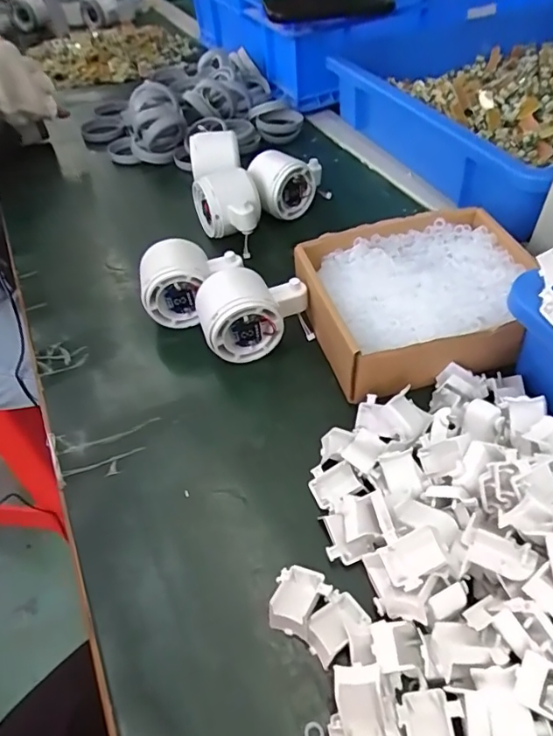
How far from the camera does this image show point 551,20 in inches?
31.15

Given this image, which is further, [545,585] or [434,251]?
[434,251]

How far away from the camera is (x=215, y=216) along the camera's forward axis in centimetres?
47.7

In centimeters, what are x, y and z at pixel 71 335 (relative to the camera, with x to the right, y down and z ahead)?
(-16.8, -2.7, 41.3)

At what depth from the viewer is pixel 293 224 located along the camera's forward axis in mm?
532

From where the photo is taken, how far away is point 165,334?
16.43 inches

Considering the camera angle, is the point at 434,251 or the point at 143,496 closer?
the point at 143,496

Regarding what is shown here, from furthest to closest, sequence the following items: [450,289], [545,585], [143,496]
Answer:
[450,289] > [143,496] > [545,585]

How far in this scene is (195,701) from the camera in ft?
0.79

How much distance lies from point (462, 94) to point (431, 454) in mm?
500

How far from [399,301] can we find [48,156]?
0.50 m

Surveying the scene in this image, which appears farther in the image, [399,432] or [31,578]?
[31,578]

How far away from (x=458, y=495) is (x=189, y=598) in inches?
6.22

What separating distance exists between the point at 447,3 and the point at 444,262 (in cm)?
52.3

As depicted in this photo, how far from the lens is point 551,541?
22.5 centimetres

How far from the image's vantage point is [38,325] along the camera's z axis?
42.5cm

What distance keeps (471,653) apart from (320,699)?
75mm

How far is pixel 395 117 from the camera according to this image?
1.938ft

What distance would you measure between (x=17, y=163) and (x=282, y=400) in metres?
0.46

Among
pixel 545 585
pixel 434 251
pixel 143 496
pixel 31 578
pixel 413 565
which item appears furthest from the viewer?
pixel 31 578

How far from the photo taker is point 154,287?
386 millimetres

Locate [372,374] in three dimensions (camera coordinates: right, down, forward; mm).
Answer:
(65, 4, 343)

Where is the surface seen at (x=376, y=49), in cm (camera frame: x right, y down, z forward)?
(14.0, -44.7, 71.0)
